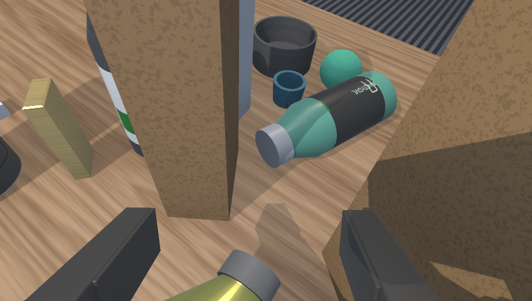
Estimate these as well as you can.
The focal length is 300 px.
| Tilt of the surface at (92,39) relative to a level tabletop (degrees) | 70 |
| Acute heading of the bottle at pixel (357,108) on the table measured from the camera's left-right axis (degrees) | 35 |
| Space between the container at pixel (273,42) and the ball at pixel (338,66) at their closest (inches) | 0.6 |
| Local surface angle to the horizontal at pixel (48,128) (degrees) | 90 |
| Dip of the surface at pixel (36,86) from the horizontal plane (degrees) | 0 |
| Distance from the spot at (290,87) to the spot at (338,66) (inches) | 1.9 |
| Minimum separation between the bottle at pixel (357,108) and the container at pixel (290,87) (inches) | 0.7 |
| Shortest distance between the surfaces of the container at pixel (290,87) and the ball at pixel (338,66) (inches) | 0.8 |
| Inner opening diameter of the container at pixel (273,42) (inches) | 2.3 |
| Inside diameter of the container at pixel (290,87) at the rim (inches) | 1.0 |
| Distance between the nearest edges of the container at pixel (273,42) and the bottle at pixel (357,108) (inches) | 2.1 |
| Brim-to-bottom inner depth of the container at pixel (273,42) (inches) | 1.1 |
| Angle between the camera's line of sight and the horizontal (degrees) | 50 |
